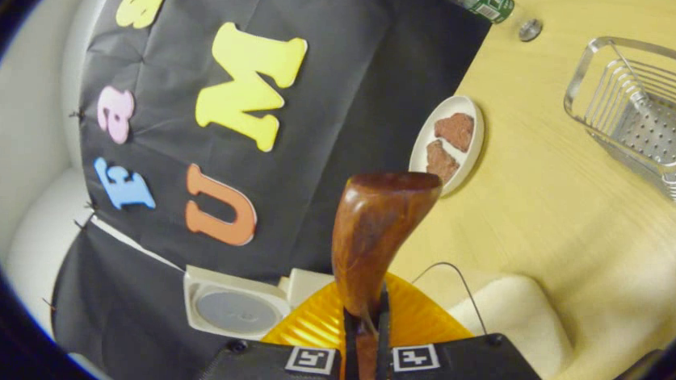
Question: Farther one, the wooden spoon located at column 372, row 239 or the plate located at column 448, row 144?
Answer: The plate

Question: how far away is the surface at column 203, row 74 from the camera in this shot
(in mm)
Answer: 613 millimeters

Question: Which is closer to where the photo was taken from, the surface at column 314, row 336 or the surface at column 518, row 163?
Answer: The surface at column 314, row 336

